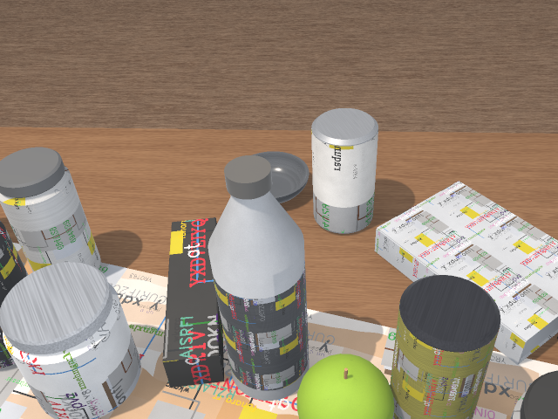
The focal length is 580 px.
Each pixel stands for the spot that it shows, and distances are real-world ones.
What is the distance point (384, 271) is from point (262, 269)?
9.27 inches

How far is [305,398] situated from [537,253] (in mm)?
273

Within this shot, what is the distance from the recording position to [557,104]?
2.330 m

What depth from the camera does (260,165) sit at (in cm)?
37.2

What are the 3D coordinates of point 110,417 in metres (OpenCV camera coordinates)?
(-0.139, 0.172, 0.479)

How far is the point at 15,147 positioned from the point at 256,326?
0.546m

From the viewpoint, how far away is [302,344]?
0.461m

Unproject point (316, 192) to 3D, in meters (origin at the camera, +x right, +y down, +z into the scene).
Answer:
(0.040, -0.018, 0.614)

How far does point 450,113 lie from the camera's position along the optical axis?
7.636ft

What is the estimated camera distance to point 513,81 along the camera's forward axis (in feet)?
8.159

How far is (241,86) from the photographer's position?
2.593m

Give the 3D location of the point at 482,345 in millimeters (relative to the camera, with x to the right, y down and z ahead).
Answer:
(130, 86, 372)

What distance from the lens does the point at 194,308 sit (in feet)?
1.679

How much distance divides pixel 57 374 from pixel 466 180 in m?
0.493

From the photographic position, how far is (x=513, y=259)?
1.784 feet

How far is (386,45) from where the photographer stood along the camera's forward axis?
2819mm

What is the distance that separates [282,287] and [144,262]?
26.2 cm
